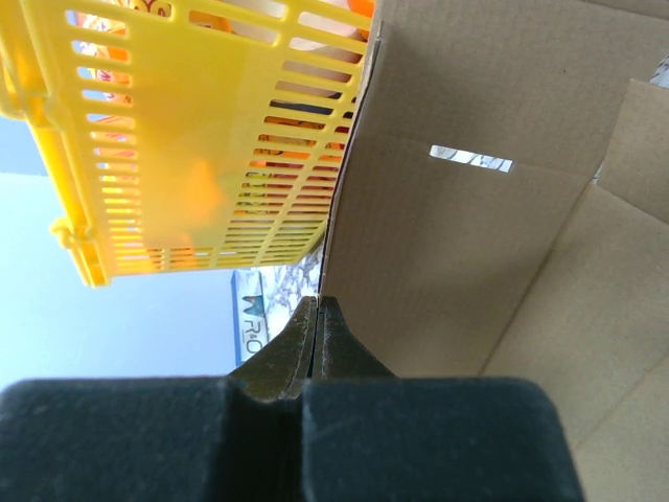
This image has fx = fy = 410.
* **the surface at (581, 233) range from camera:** 16.4 cm
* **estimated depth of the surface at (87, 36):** 18.3 cm
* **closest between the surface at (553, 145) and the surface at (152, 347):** The surface at (553, 145)
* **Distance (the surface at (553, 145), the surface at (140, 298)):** 79.8 cm
